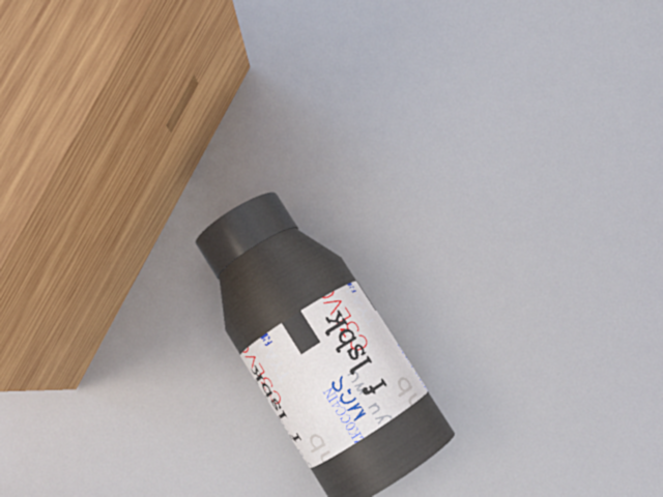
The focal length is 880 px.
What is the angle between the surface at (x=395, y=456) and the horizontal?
6°

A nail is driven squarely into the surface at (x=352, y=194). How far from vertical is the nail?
0°

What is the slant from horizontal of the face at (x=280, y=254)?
30°

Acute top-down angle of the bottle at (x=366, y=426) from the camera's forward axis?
31°

